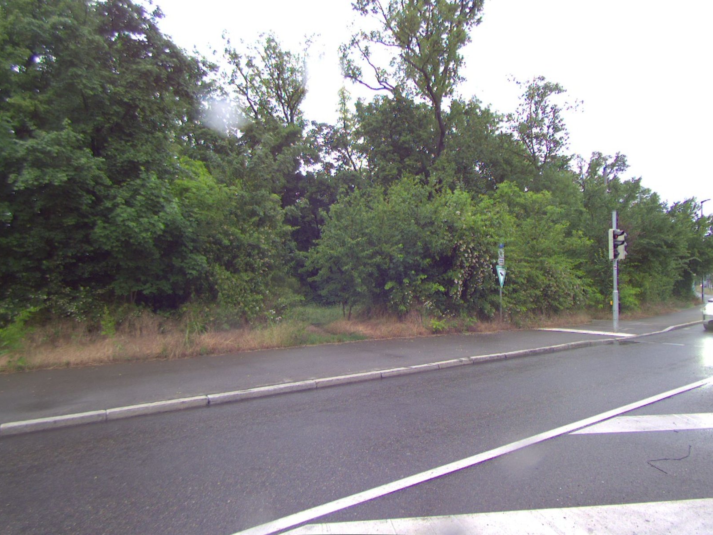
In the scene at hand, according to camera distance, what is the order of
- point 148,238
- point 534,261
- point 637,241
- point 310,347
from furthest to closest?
1. point 637,241
2. point 534,261
3. point 310,347
4. point 148,238

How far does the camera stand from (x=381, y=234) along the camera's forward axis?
44.6 ft

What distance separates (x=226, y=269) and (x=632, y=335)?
38.0 feet

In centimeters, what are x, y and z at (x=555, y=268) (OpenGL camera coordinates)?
(783, -4, -1726)

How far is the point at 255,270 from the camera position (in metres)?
12.4

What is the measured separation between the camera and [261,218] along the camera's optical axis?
13.1 m

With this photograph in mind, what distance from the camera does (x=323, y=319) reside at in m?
14.7

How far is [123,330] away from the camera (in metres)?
10.7

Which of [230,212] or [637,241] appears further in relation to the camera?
[637,241]

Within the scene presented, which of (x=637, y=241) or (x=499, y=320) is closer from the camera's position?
(x=499, y=320)

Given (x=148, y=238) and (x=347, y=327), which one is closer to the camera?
(x=148, y=238)

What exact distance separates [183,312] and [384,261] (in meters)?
7.07

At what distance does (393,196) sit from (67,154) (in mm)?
8985

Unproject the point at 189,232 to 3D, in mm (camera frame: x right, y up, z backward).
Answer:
(-4135, 842, -10860)

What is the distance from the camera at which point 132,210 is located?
9.81m

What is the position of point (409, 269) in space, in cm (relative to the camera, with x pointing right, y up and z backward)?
(165, -8, -1355)

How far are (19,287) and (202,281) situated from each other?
3.98m

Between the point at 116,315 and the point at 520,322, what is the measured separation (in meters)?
12.7

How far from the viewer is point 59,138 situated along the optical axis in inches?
357

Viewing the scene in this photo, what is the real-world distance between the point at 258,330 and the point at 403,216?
18.4 ft

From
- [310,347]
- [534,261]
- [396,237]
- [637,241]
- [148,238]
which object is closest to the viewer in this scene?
[148,238]

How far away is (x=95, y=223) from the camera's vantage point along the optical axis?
377 inches

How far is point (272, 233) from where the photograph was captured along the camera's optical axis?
509 inches
